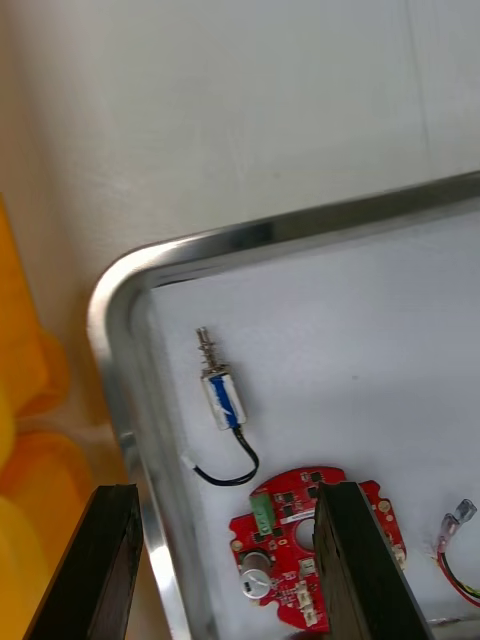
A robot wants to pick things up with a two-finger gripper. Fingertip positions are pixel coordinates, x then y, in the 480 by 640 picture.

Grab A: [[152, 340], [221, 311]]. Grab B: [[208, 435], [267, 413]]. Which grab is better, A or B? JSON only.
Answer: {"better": "B", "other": "misses"}

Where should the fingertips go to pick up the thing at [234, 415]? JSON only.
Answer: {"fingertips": [[197, 418], [263, 396]]}

